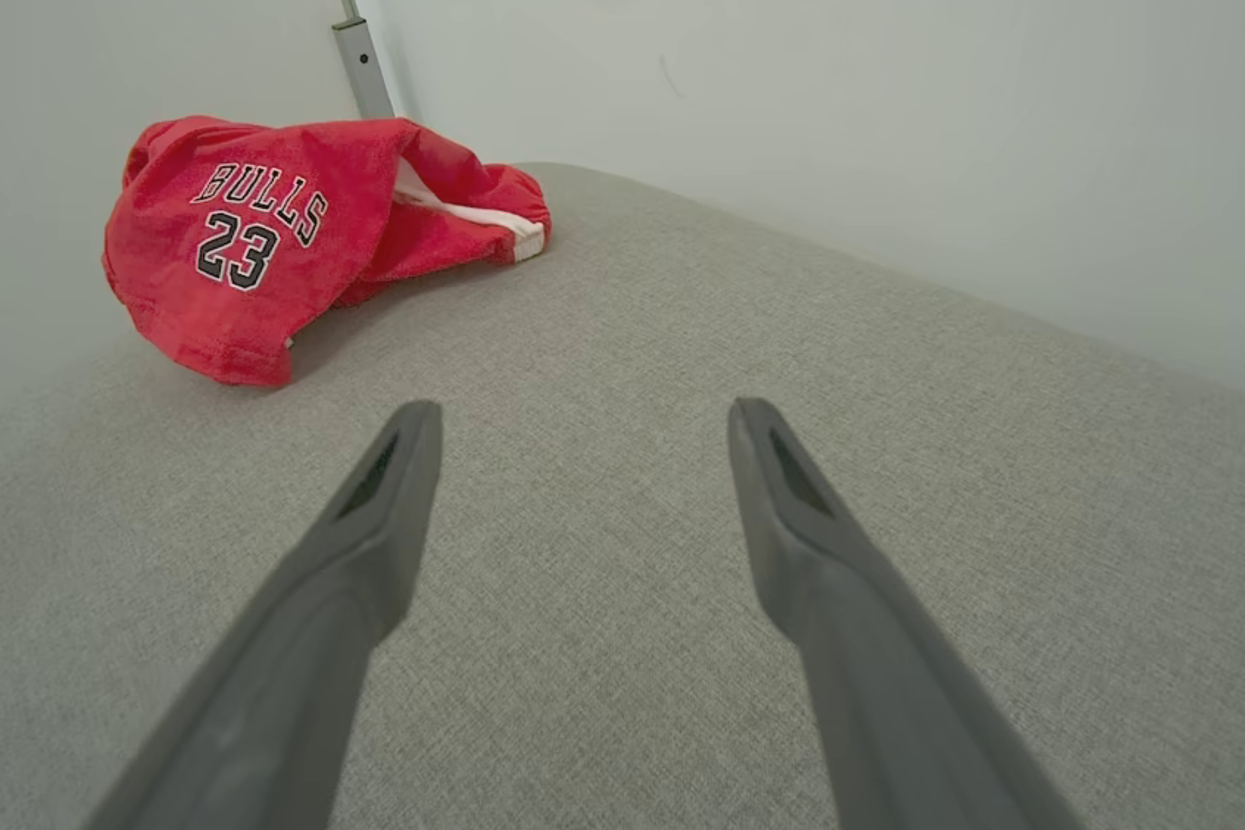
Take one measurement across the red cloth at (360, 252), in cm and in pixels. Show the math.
Physical size ≈ 20.4 cm
Edge pixels: (105, 249), (532, 255)
Size in pixels = √((532 − 105)² + (255 − 249)²) = 427 px
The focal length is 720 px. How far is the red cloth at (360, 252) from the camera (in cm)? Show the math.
Distance = focal length × physical size ÷ size in pixels = 720 × 20.4 ÷ 427 = 34.4 cm
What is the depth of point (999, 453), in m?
0.253
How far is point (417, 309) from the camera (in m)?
0.371
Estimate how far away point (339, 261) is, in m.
0.341
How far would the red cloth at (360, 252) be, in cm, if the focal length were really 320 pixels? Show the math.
Distance = focal length × physical size ÷ size in pixels = 320 × 20.4 ÷ 427 = 15.3 cm
